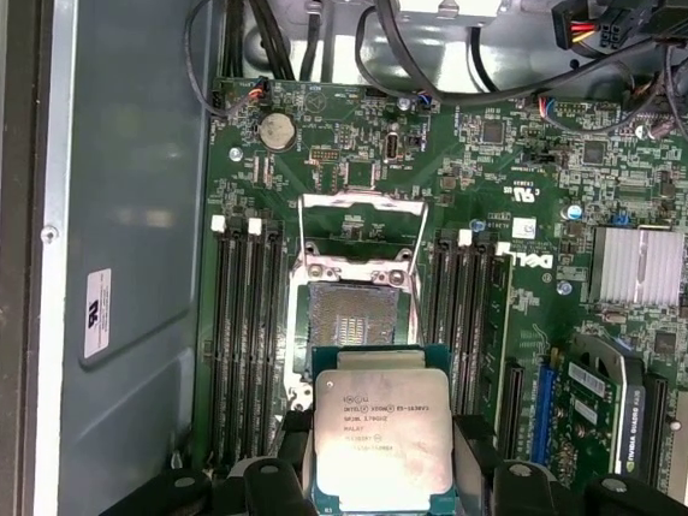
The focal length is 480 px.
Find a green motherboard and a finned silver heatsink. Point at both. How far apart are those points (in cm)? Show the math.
Green motherboard: at (522, 200), depth ≈ 27.2 cm
Finned silver heatsink: at (636, 262), depth ≈ 26.1 cm
Difference across the image ≈ 7.0 cm
Depth difference = 27.2 - 26.1 = 1.1 cm
Distance = √(difference across the image² + depth difference²) = √(7.0² + 1.1²) = 7.1 cm
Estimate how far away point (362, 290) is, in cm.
27.1
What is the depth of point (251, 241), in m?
0.271
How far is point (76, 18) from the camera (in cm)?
12.8
